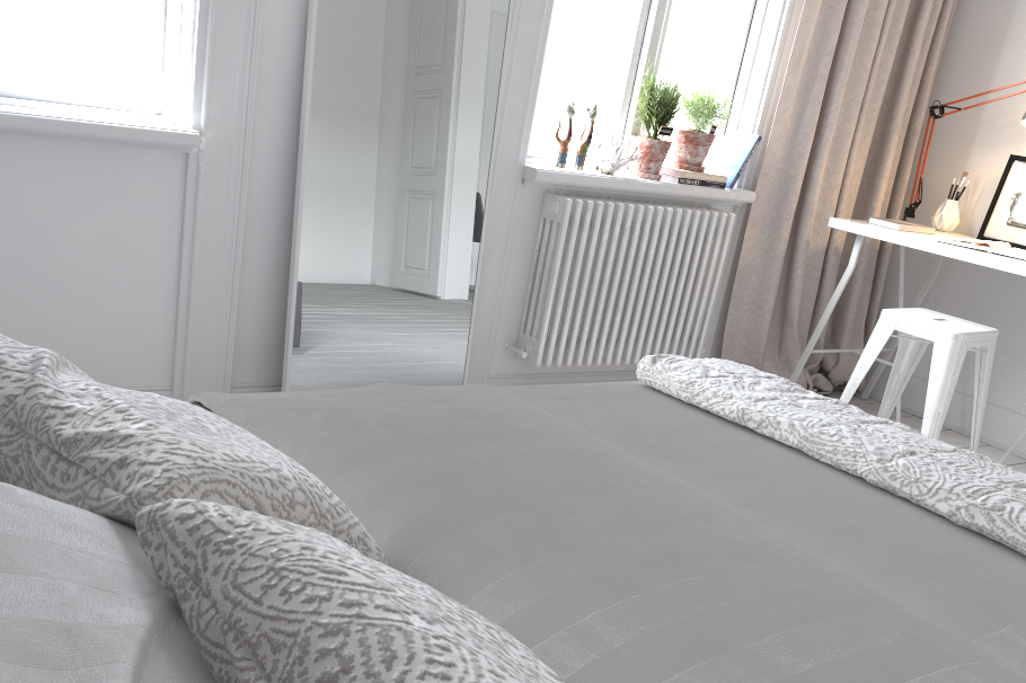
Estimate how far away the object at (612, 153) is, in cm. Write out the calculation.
Edge pixels: (577, 154), (639, 157)
Real size ≈ 22.1 cm
Size in the image = √((639 - 577)² + (157 - 154)²) = 62 px
Focal length ≈ 1000 px
Depth = focal length · real size / size in the image = 1000 · 22.1 / 62 = 356.5 cm
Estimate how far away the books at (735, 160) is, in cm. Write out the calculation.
Edge pixels: (756, 133), (725, 187)
Real size ≈ 24.1 cm
Size in the image = √((756 - 725)² + (187 - 133)²) = 62 px
Depth = focal length · real size / size in the image = 1000 · 24.1 / 62 = 388.7 cm
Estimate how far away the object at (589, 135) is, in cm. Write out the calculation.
Edge pixels: (595, 105), (577, 170)
Real size ≈ 23.3 cm
Size in the image = √((595 - 577)² + (170 - 105)²) = 67 px
Depth = focal length · real size / size in the image = 1000 · 23.3 / 67 = 347.8 cm
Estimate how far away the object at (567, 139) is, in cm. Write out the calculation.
Edge pixels: (571, 103), (558, 168)
Real size ≈ 22.6 cm
Size in the image = √((571 - 558)² + (168 - 103)²) = 66 px
Depth = focal length · real size / size in the image = 1000 · 22.6 / 66 = 342.4 cm
